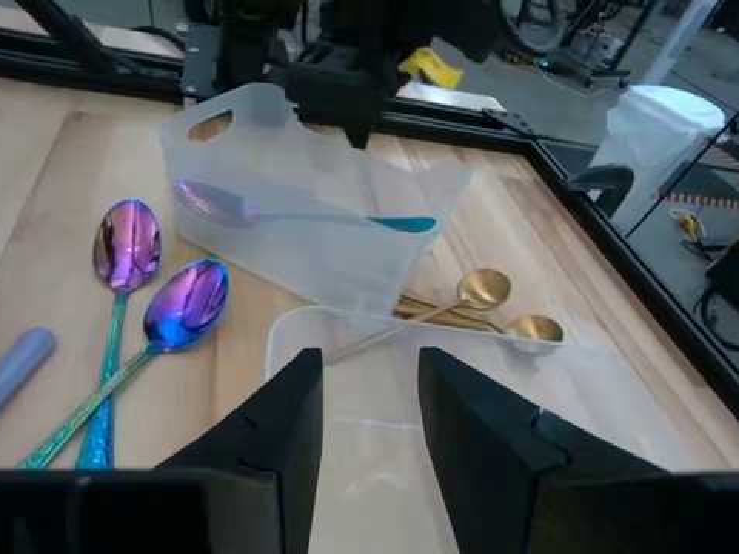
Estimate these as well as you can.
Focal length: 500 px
Input: what sideways move puts the gripper in line with the lavender utensil at <185, 310>?
[a] left by 97 millimeters [b] right by 97 millimeters
Output: [a] left by 97 millimeters
Input: Is 100 millimeters more than the distance from the fingertips to the pale lavender handle at <31, 348>?
[a] Yes [b] No
Output: [b] No
Input: My fingers vs the gold spoon at <485, 285>: how far apart, left to right?
[a] left by 111 millimeters [b] right by 111 millimeters
Output: [b] right by 111 millimeters
Input: What's the depth to the lavender utensil at <185, 310>?
[a] 166 millimeters [b] 297 millimeters [c] 93 millimeters
Output: [b] 297 millimeters
Input: Looking down the gripper's axis, how far ahead of the tips is the gold spoon at <485, 285>?
[a] 271 millimeters [b] 147 millimeters
Output: [a] 271 millimeters
